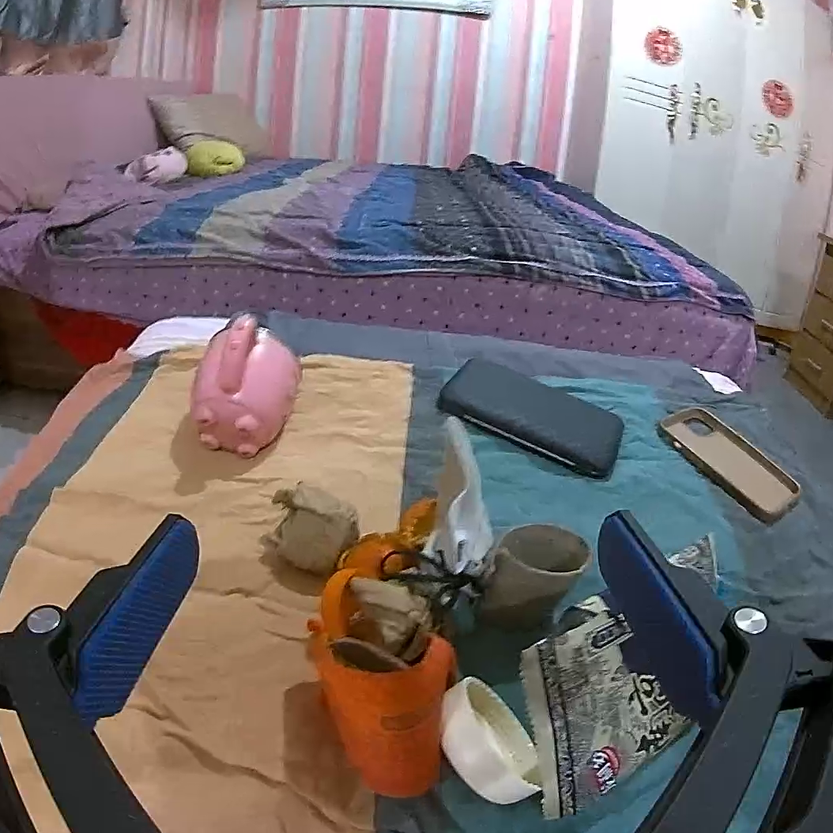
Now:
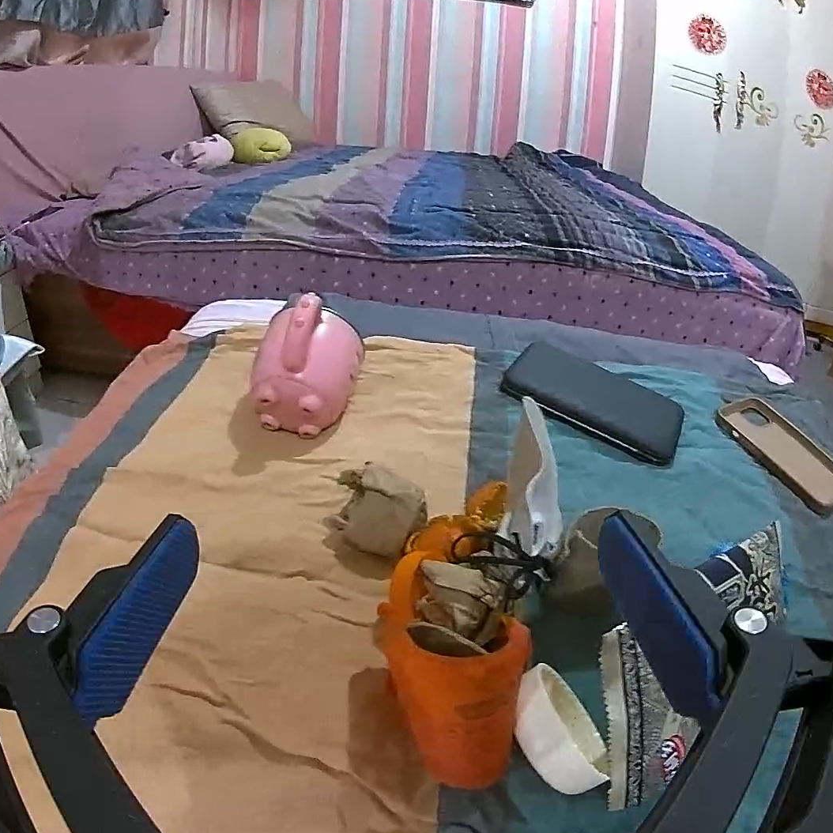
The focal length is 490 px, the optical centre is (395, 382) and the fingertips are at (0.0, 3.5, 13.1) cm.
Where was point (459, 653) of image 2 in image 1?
[383, 668]
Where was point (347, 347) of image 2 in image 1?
[283, 367]
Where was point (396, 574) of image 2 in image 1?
[326, 591]
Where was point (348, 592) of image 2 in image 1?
[283, 608]
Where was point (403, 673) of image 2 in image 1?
[332, 687]
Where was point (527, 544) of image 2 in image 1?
[451, 561]
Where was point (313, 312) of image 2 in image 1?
[248, 334]
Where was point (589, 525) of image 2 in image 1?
[519, 541]
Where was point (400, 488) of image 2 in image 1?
[330, 507]
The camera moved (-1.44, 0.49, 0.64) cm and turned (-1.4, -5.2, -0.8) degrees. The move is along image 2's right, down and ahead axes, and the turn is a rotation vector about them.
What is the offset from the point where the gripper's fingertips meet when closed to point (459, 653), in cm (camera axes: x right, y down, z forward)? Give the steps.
Same point in image 1: (383, 668)
Lens distortion: too large to triangulate
Depth: about 14.4 cm
Right of the camera: about 2.1 cm
Down from the camera: about 9.0 cm
From the fingertips = (right, down, depth) - fingertips = (2.1, 9.0, 14.4) - (0.0, 3.5, 13.1) = (2.1, 5.5, 1.3) cm
Would the fingertips close on that exact spot? no
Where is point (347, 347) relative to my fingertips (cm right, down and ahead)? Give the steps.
Same point in image 1: (283, 367)
Lens distortion: too large to triangulate
Depth: about 34.0 cm
Right of the camera = (x - centre x) * depth / focal length = (347 - 395) * 34.0 / 490 = -3.3 cm
Down from the camera = (y - centre y) * depth / focal length = (347 - 382) * 34.0 / 490 = -2.4 cm
From the fingertips = (right, down, depth) - fingertips = (-3.3, -2.4, 34.0) - (0.0, 3.5, 13.1) = (-3.3, -5.9, 20.9) cm
Would the fingertips close on that exact spot? no
